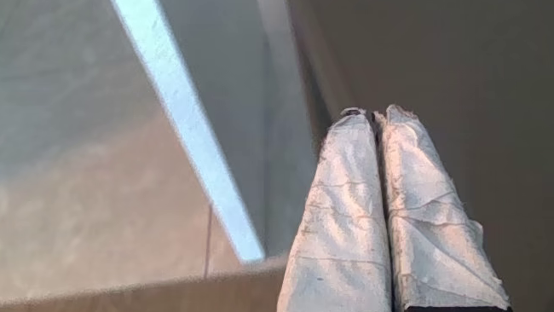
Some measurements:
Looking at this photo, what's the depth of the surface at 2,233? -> 1.062 metres
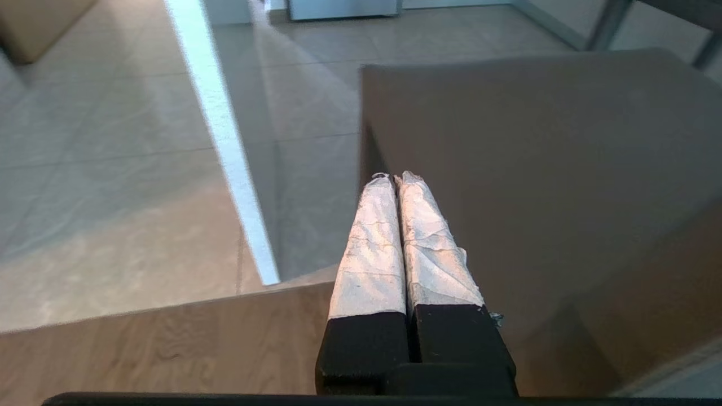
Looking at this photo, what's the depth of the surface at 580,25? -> 1.758 metres
